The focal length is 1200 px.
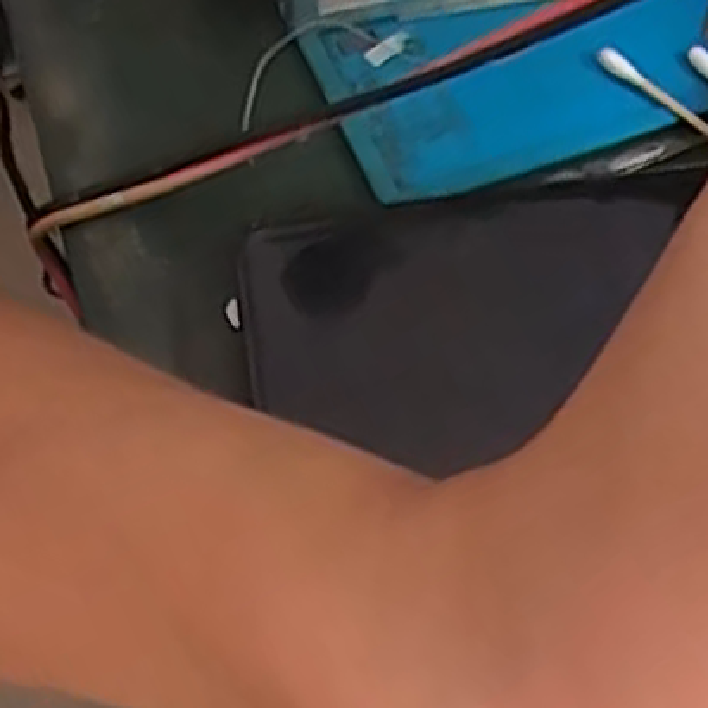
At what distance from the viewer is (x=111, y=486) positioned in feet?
0.61

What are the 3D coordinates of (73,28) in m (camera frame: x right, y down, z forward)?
(-0.073, -0.085, 0.316)

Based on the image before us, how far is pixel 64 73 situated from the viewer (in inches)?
12.26

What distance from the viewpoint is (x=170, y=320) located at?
28.2 centimetres

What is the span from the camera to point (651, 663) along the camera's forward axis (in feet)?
0.34

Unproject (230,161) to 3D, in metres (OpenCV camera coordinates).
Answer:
(-0.029, -0.046, 0.286)

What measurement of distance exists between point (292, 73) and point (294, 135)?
0.04 meters

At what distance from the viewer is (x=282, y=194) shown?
285 millimetres

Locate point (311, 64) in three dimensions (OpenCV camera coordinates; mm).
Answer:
(-11, -77, 315)

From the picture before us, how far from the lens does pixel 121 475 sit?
0.18 meters

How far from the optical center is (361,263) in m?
0.28

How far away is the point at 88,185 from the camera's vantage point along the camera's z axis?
0.29 meters

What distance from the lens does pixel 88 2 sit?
317mm
